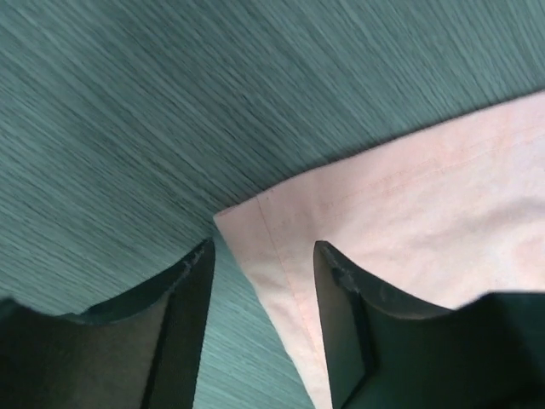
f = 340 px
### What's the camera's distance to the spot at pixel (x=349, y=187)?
The spot at pixel (x=349, y=187) sits about 156 mm away.

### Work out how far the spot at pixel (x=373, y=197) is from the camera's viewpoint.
161 mm or so.

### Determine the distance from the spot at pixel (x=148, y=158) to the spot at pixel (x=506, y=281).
Estimated: 217 mm.

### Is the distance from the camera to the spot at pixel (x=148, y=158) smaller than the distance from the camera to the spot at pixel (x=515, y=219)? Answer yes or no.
Yes

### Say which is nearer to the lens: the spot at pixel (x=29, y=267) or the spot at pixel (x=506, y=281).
It looks like the spot at pixel (x=29, y=267) is nearer.

